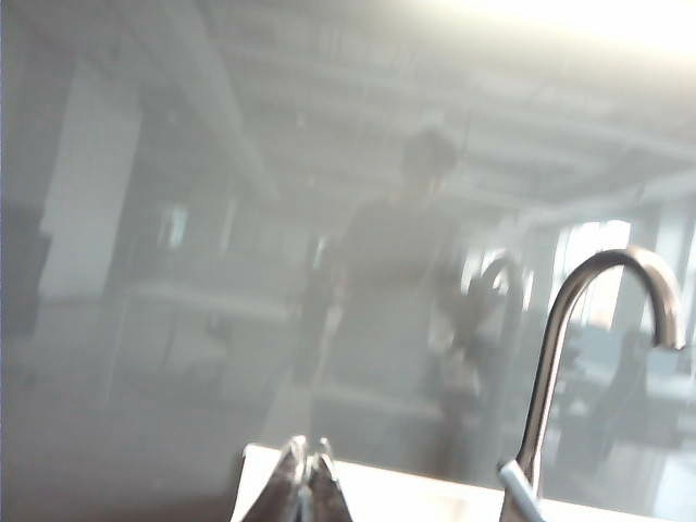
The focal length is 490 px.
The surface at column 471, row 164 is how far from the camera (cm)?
About 67.5 cm.

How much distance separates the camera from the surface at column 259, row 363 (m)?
About 0.652 m.

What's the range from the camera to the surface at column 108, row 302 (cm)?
About 63.8 cm.

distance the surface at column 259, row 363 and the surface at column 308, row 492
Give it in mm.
About 591 mm.

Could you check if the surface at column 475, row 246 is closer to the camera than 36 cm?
Nope.

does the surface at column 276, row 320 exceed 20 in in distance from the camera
Yep.

